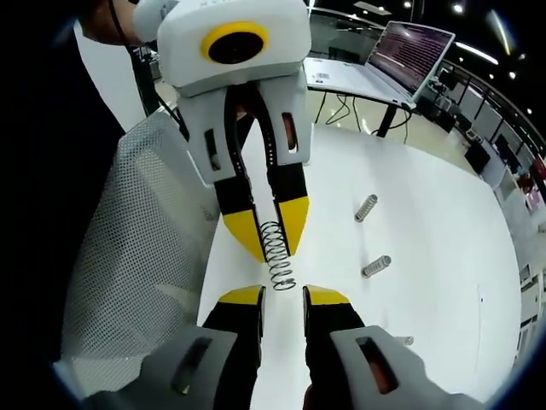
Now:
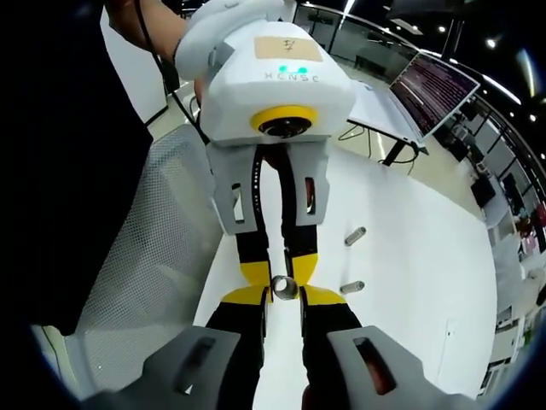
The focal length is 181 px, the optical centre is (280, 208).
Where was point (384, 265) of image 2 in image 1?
[402, 236]
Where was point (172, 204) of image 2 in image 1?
[151, 201]
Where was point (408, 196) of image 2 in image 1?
[408, 163]
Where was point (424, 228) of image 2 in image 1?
[432, 193]
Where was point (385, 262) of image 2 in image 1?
[402, 233]
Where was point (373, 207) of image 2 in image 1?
[376, 178]
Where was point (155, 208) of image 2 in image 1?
[131, 207]
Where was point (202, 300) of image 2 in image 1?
[203, 310]
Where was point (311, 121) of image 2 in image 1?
moved
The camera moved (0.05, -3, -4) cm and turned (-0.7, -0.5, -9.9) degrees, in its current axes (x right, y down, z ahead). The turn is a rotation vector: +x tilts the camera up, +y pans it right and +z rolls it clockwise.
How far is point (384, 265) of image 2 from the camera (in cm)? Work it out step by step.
Match in image 1: (402, 236)
Lens distortion: too large to triangulate
Estimated depth: about 30.6 cm
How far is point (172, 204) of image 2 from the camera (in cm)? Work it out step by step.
Match in image 1: (151, 201)
Lens distortion: too large to triangulate
Estimated depth: about 20.9 cm
